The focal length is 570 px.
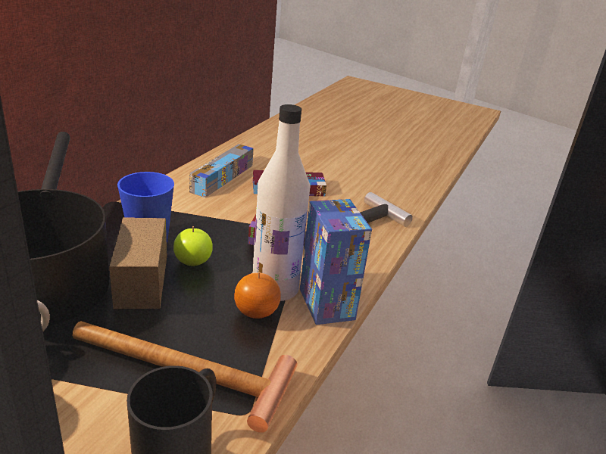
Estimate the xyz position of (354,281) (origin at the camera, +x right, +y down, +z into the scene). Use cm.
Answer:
(7.4, 7.9, 83.4)

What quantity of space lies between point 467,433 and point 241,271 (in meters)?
0.944

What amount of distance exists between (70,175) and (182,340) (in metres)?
0.784

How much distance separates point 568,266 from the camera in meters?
1.492

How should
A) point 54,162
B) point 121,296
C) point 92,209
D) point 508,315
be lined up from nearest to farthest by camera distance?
point 121,296 < point 92,209 < point 54,162 < point 508,315

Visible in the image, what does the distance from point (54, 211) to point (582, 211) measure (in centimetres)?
118.8

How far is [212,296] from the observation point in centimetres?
89.4

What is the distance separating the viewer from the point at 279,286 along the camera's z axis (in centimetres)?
88.4

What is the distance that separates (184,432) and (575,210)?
1180 mm

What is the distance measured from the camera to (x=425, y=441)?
59.78 inches

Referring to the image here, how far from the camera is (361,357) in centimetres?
177.0

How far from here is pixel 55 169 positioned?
37.16 inches

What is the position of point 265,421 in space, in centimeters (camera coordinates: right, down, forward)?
(-4.4, 22.7, 66.8)

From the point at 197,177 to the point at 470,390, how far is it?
1.062 m

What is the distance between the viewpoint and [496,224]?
8.517 feet

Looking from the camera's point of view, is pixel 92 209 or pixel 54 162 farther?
pixel 54 162

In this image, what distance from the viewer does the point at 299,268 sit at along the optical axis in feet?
2.931

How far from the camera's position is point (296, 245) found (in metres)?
0.857

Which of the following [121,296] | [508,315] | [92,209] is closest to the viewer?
[121,296]

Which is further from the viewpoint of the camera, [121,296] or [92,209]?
[92,209]

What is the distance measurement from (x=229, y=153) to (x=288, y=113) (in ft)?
1.676

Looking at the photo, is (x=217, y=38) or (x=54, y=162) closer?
(x=54, y=162)

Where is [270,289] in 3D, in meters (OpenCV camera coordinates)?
(-0.048, 0.090, 0.830)
